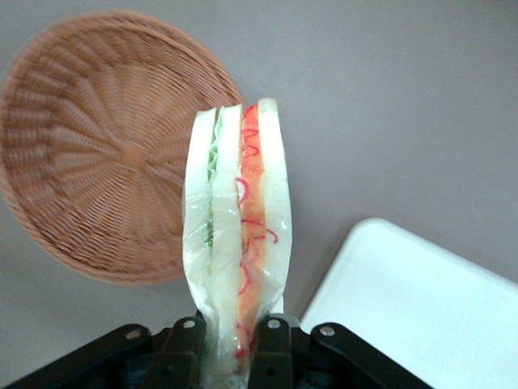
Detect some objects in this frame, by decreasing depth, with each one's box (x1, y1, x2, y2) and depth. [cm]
white tray: [301, 219, 518, 389], 41.6 cm
brown wicker basket: [0, 12, 242, 284], 37.3 cm

